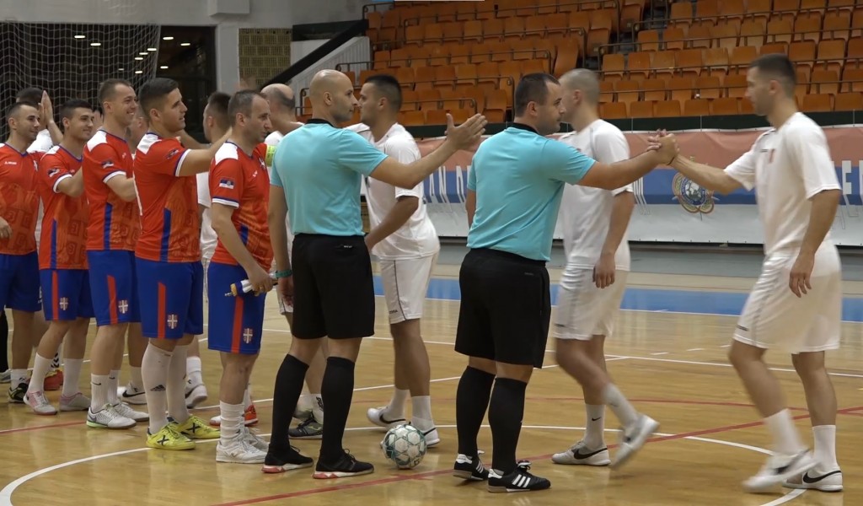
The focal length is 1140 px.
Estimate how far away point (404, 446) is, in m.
5.996
